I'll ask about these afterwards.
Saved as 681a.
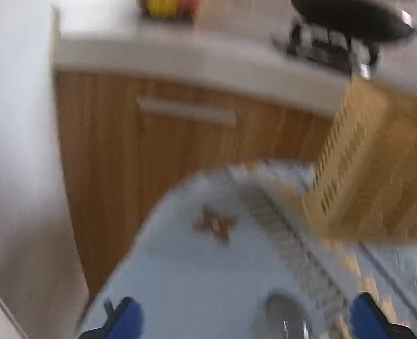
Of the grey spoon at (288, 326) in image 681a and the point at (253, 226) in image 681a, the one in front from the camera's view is the grey spoon at (288, 326) in image 681a.
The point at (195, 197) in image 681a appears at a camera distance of 28.7 cm.
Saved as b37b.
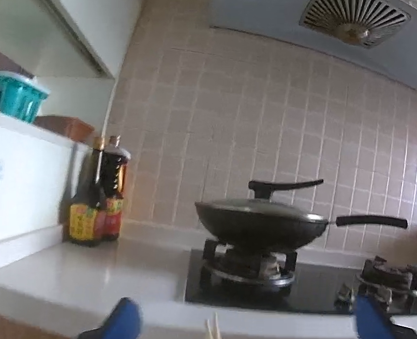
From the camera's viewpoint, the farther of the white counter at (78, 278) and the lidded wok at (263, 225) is the lidded wok.
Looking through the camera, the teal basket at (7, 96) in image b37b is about 52.5 cm away.
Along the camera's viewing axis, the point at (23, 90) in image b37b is 55.2 cm out.
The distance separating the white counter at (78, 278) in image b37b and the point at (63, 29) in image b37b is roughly 55.6 cm.
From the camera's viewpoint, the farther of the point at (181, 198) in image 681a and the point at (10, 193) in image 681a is the point at (10, 193) in image 681a.
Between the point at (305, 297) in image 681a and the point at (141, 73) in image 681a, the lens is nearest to the point at (305, 297) in image 681a.
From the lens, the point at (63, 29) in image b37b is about 59.6 cm away.
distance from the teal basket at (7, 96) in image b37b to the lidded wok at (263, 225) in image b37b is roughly 61.0 cm
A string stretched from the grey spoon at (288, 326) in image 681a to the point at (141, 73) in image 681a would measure 35.5 cm.
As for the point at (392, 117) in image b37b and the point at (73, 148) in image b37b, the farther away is the point at (392, 117) in image b37b.
